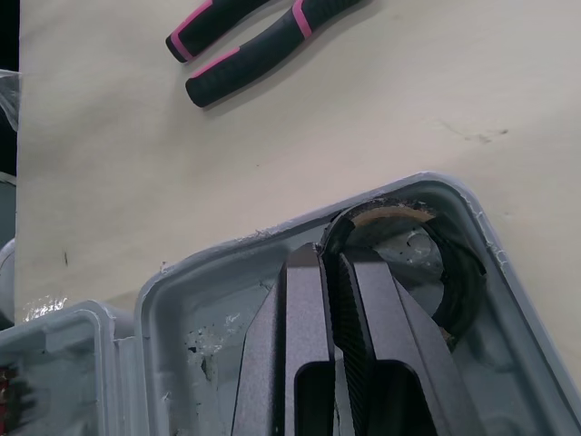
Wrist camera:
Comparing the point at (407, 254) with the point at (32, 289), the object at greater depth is the point at (32, 289).
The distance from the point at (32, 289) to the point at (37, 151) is 0.089m.
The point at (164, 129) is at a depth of 0.198m.
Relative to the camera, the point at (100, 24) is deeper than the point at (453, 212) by 0.135m.
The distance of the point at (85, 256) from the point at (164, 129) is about 0.079m.
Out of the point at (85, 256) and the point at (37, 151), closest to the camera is the point at (85, 256).
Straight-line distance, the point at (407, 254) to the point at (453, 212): 0.020m.
